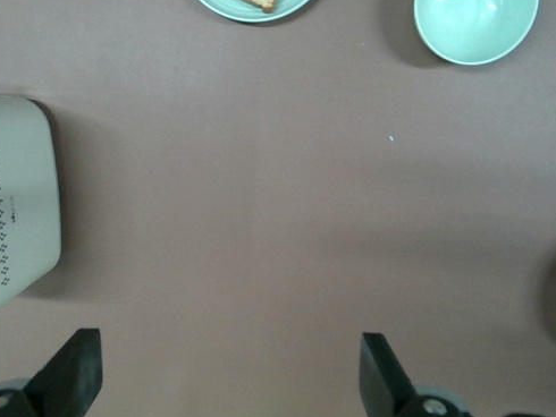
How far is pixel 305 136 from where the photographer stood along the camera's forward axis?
578mm

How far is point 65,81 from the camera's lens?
0.566 metres

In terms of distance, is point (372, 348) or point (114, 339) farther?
point (114, 339)

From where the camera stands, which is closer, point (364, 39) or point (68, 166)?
point (364, 39)

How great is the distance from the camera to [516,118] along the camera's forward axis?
0.568 meters

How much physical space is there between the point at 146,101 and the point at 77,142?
113 millimetres

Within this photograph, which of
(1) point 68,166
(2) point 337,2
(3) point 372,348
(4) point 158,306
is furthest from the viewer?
(4) point 158,306

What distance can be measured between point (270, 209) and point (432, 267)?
0.238 meters

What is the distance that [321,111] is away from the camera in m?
0.570

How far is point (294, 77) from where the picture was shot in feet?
1.839

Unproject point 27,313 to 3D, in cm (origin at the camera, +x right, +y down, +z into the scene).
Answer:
(-37.6, 15.8, 64.7)

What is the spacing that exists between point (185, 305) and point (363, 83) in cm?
39.5

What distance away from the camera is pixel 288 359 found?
0.656m

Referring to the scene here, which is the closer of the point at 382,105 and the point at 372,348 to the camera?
the point at 372,348

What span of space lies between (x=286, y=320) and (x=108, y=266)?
268 mm

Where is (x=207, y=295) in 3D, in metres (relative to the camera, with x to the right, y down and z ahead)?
(-0.102, 0.125, 0.635)

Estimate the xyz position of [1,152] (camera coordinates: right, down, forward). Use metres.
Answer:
(-0.303, -0.061, 0.464)

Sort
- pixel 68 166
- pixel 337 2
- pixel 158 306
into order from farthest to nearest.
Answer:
pixel 158 306 > pixel 68 166 > pixel 337 2

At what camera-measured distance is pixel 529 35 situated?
54.4cm

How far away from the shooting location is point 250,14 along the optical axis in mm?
532

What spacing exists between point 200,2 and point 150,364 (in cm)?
52.0

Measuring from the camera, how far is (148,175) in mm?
594

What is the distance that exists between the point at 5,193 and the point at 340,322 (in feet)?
1.518
